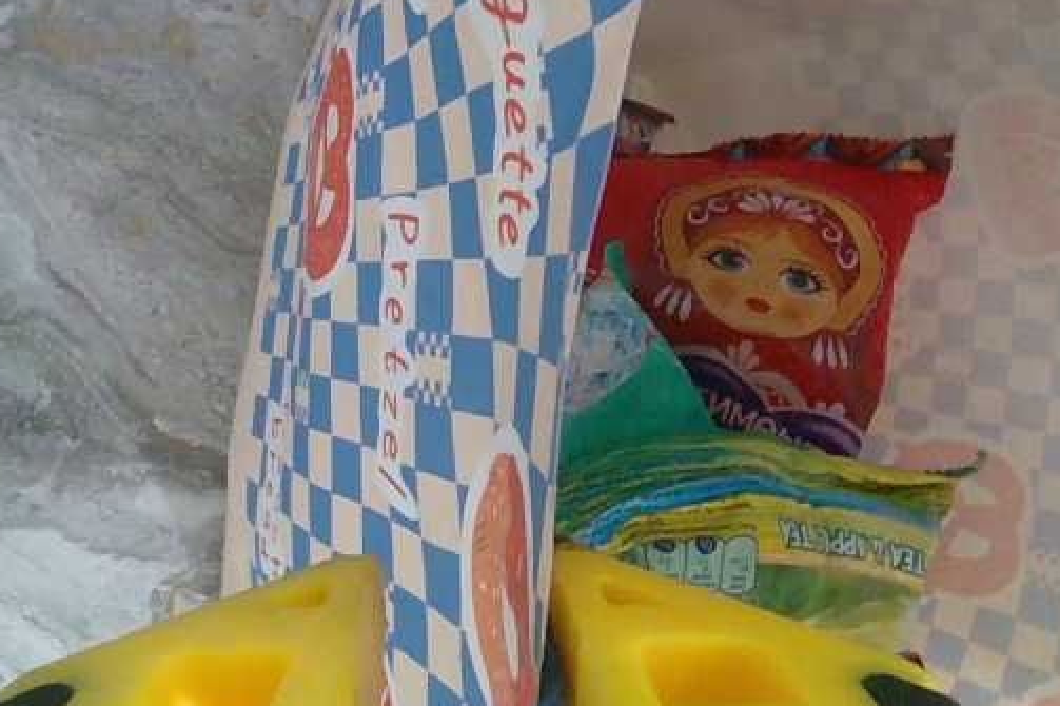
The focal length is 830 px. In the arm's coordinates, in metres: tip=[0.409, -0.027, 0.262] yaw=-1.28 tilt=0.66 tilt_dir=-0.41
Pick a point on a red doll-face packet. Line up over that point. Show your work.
Red doll-face packet: pixel (755, 285)
Spot straight below the gripper: (460, 596)
Error right in the picture ≈ 0.145 m
Error up in the picture ≈ 0.042 m
Picture right, in the arm's axes = (cos(yaw), sin(yaw)) = (cos(-1.28), sin(-1.28)) = (0.287, -0.958)
Picture up, in the arm's axes = (-sin(yaw), cos(yaw)) = (0.958, 0.287)
Move = error right × picture right + error up × picture up = 0.145 × (0.287, -0.958) + 0.042 × (0.958, 0.287) = (0.082, -0.127) m
Target = tip + move = (0.409, -0.027) + (0.082, -0.127) = (0.491, -0.154) m
Length of the move = √(0.082² + (-0.127)²) = 0.151 m
Lined up already (within 0.02 m)? 0.151 ≥ 0.02, so no
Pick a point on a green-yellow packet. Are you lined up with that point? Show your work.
Green-yellow packet: pixel (755, 517)
Spot straight below the gripper: (460, 596)
Error right in the picture ≈ 0.091 m
Error up in the picture ≈ -0.010 m, after correcting for the viewing angle (in raw pixels, the point is above the landing spot)
Picture right, in the arm's axes = (cos(yaw), sin(yaw)) = (cos(-1.28), sin(-1.28)) = (0.287, -0.958)
Picture up, in the arm's axes = (-sin(yaw), cos(yaw)) = (0.958, 0.287)
Move = error right × picture right + error up × picture up = 0.091 × (0.287, -0.958) + (-0.010) × (0.958, 0.287) = (0.017, -0.090) m
Target = tip + move = (0.409, -0.027) + (0.017, -0.090) = (0.426, -0.117) m
Length of the move = √(0.017² + (-0.090)²) = 0.092 m
Lined up (within 0.02 m)? 0.092 ≥ 0.02, so no
